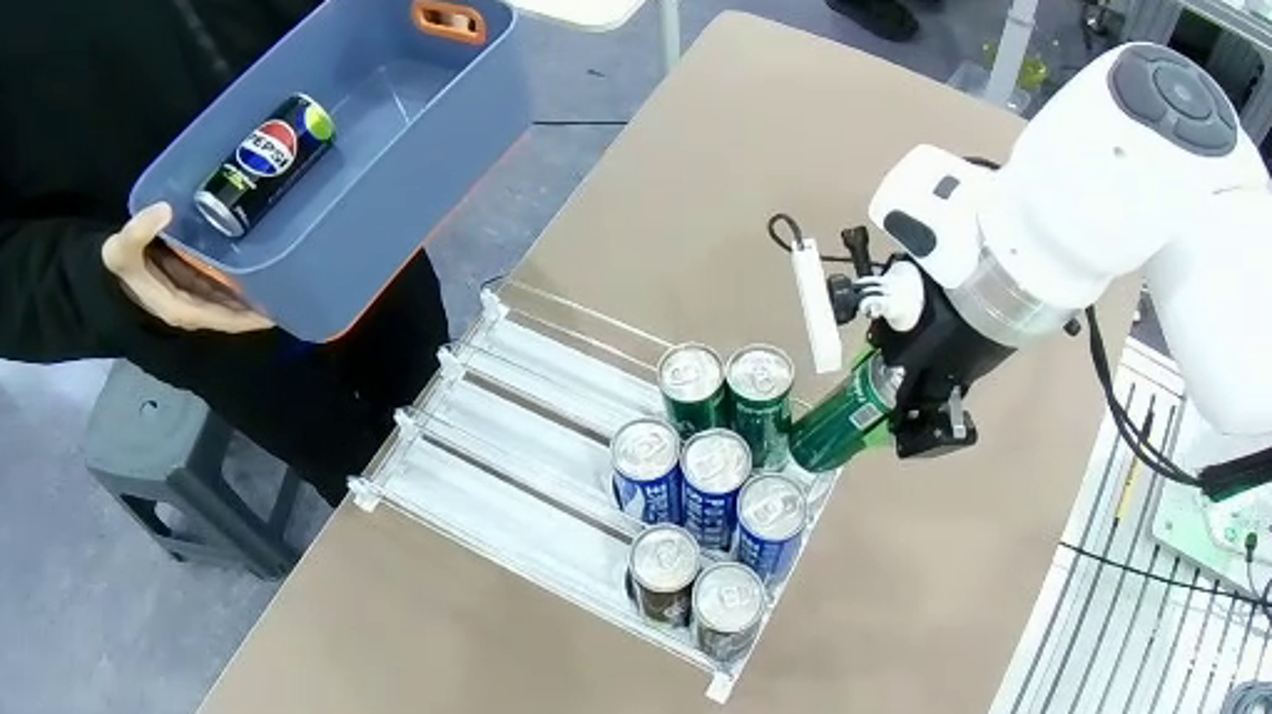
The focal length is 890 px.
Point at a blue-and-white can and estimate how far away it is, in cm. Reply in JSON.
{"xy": [772, 506], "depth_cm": 61.9}
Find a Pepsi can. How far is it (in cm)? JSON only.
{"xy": [645, 449], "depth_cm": 65.2}
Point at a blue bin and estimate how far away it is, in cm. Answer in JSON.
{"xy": [456, 120], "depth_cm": 58.6}
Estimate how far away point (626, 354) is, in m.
0.842
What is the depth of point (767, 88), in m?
0.961
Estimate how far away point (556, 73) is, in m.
2.262
